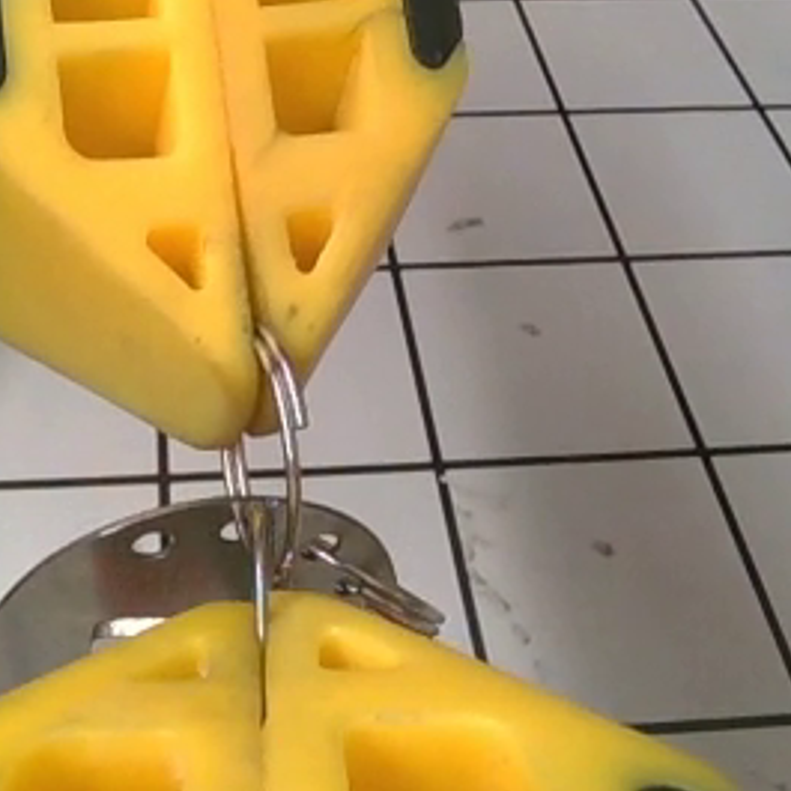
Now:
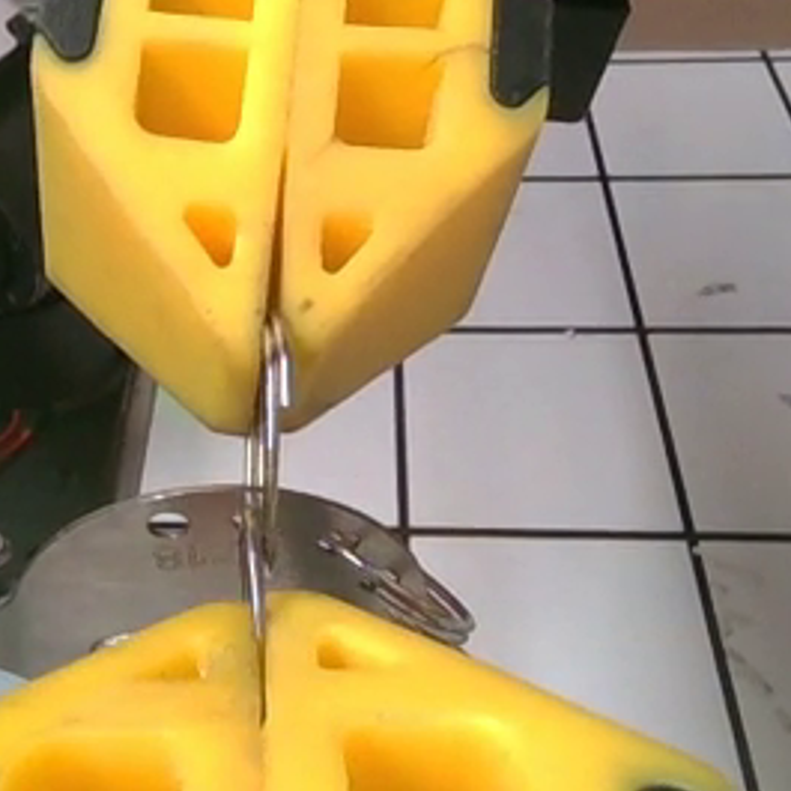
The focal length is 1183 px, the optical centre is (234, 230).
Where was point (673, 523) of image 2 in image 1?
[422, 454]
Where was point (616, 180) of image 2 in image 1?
hidden
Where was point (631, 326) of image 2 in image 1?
[384, 264]
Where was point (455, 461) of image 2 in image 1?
hidden
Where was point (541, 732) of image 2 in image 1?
on the gripper
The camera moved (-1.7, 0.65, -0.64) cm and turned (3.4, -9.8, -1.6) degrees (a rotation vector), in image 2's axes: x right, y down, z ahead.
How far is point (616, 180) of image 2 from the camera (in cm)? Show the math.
Same point in image 1: hidden, so can't triangulate
Depth ≈ 56.1 cm
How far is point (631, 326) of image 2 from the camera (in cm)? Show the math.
Same point in image 1: (384, 264)
Lens distortion: small
Without the rotation = (384, 264) rotated by (-3.4, 9.8, 1.6) degrees = (595, 344)
Disparity in x = 595 - 631 = -36 px
Pixels from centre = 595 - 234 = 361 px
Depth = (focal length * move right - pixels from centre * move ahead) / disparity = (1183 * (-1.7) - 361 * (-0.64)) / (-36) = (-2011.1 - (-231.04)) / (-36) = -1780.06 / (-36) = 49.4 cm
